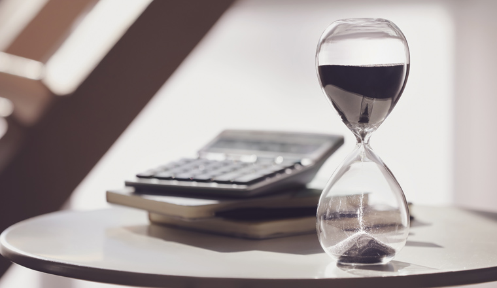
Euclidean the calculator @ 242,165–the calculator keypad @ 220,171: 1.0in
depth reading for the spot at 242,231: 26.4in
farther one between the stacked notebook @ 228,213 and the hourglass: the stacked notebook
the calculator keypad depth (from camera): 28.5in
camera depth of the calculator: 29.2in
3D distance between the stacked notebook @ 228,213 and the hourglass @ 363,108: 6.4in
